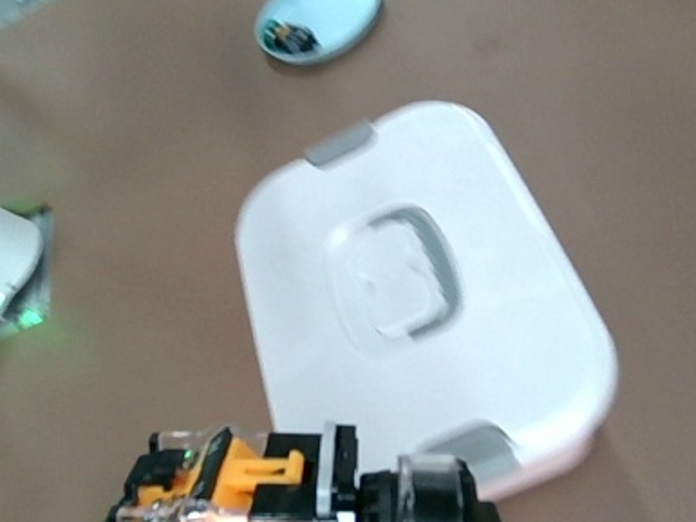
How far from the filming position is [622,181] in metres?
0.685

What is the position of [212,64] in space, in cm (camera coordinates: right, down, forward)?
(-20.3, -29.5, 105.7)

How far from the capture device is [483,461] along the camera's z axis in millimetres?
438

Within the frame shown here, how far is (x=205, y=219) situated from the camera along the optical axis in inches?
34.73

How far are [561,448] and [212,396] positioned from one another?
406mm

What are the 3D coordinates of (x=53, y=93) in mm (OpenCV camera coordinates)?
(-498, -284, 1192)

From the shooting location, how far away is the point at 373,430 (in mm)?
476

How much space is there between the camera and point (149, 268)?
0.874 metres

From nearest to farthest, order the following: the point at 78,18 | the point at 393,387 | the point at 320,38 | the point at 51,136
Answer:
the point at 393,387, the point at 320,38, the point at 51,136, the point at 78,18

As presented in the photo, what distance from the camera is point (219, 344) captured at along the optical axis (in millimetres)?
769

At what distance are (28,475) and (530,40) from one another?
764 mm

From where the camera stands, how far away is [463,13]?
907mm

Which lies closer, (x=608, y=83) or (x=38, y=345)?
(x=608, y=83)

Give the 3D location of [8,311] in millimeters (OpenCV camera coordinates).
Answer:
(-453, 68, 933)

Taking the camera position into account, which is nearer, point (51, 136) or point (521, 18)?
point (521, 18)

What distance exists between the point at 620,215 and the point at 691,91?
0.546 ft

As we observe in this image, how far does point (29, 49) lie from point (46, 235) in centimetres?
50.4

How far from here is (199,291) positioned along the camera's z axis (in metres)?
0.821

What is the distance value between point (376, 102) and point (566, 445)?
0.551m

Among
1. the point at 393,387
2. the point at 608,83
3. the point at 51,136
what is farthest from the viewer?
the point at 51,136

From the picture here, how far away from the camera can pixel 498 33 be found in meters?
0.863

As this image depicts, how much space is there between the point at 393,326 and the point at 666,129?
38.7 cm

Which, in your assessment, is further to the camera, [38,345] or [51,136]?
[51,136]
